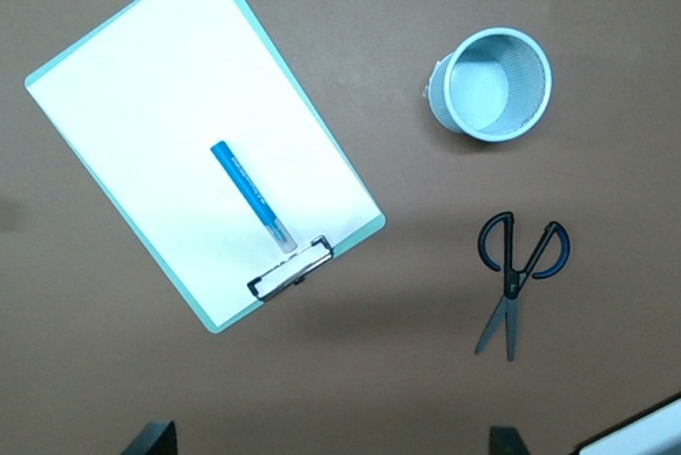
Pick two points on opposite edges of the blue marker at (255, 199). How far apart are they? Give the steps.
Real span: about 12.7 cm
Endpoints: (217, 144), (291, 250)
Span in the image = sqrt((291 - 217)^2 + (250 - 144)^2) = 129 px
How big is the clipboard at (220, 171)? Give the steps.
Real span: about 31.1 cm
Endpoints: (115, 13), (295, 283)
Span in the image = sqrt((295 - 115)^2 + (283 - 13)^2) = 324 px
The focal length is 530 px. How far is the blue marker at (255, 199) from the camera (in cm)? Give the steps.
Distance from the camera = focal length * real span / span in the image = 530 * 12.7 / 129 = 52.2 cm
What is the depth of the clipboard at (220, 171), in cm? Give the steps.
Distance from the camera = focal length * real span / span in the image = 530 * 31.1 / 324 = 50.9 cm
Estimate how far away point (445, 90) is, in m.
0.434
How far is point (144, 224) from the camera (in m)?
0.538
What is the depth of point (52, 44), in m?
0.502
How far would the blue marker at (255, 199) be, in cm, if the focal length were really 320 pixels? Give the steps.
Distance from the camera = focal length * real span / span in the image = 320 * 12.7 / 129 = 31.5 cm
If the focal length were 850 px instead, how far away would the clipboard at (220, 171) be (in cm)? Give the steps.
Distance from the camera = focal length * real span / span in the image = 850 * 31.1 / 324 = 81.6 cm
